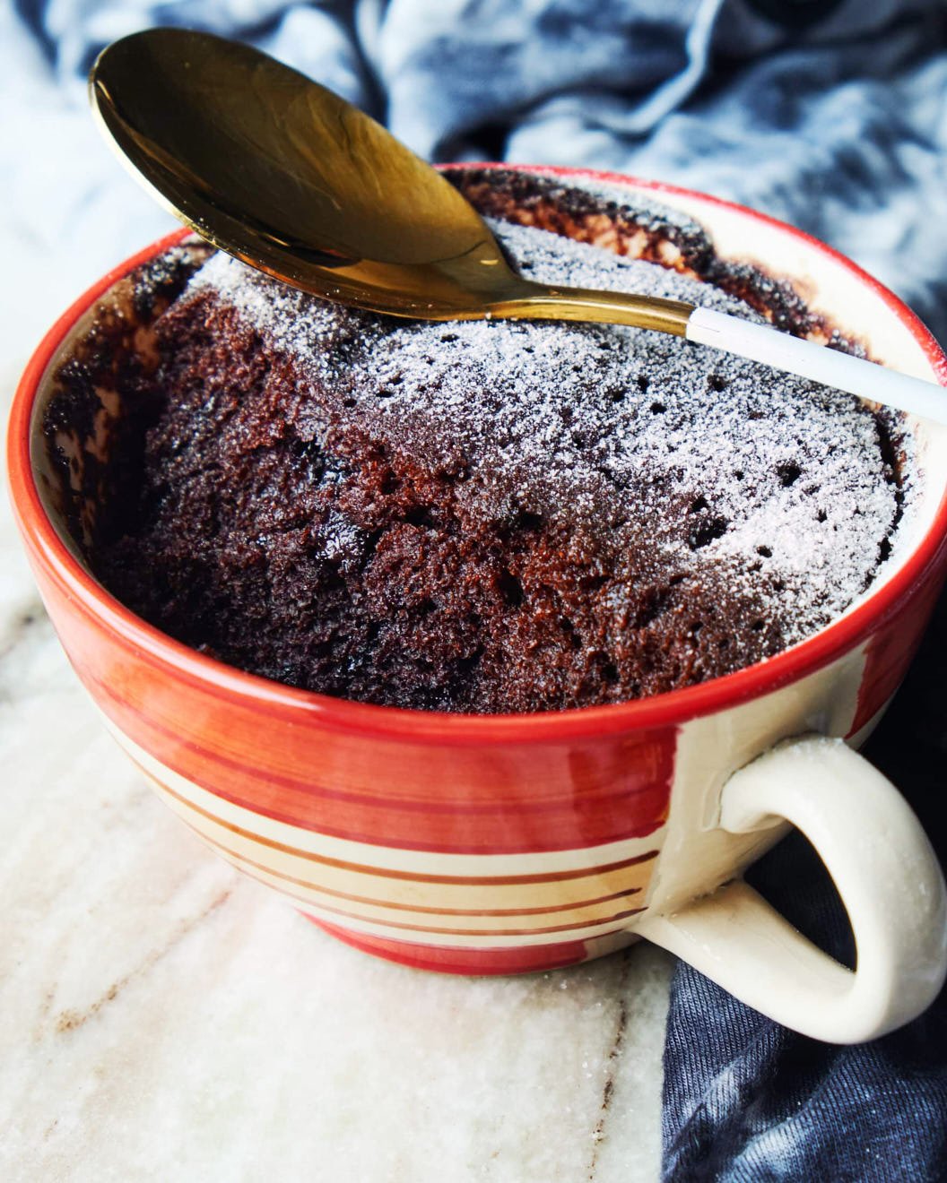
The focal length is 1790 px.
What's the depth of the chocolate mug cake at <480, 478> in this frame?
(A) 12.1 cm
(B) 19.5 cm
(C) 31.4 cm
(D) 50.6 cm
B
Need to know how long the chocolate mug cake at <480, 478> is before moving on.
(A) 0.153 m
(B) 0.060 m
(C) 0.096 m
C
